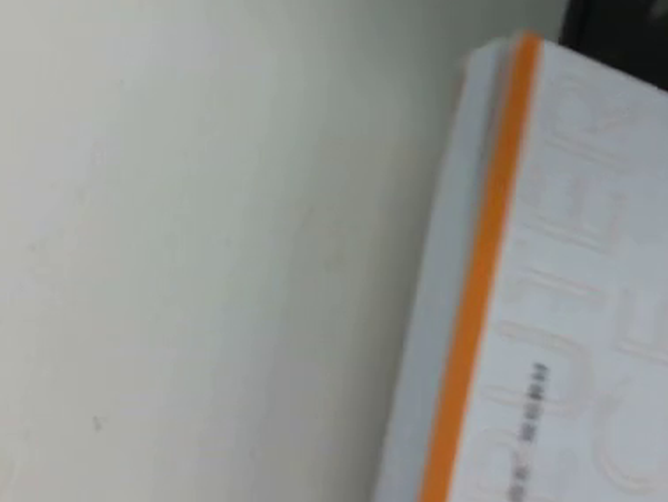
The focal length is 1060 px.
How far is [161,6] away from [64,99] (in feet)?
0.122

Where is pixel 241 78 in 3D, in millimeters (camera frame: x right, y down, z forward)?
(-25, -46, 287)

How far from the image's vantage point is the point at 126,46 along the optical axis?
27.4 cm

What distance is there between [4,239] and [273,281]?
0.226 feet

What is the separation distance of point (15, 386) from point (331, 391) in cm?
8.2

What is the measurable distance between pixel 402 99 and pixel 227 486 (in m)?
0.120

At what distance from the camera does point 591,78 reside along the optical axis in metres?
0.254

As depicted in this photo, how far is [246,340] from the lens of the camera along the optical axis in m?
0.277

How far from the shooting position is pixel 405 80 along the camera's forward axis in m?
0.310

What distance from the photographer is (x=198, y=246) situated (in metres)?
0.275

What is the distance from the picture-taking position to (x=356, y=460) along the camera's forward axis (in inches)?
11.27

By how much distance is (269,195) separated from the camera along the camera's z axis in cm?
28.6

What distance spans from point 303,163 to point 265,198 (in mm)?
15

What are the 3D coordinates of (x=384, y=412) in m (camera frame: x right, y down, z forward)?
(0.014, 0.044, 0.292)

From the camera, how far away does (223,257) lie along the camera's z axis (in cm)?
27.7

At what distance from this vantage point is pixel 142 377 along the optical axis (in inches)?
10.37

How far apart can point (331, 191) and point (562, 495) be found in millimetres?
104

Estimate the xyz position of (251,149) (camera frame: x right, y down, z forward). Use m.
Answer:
(-0.022, -0.027, 0.285)
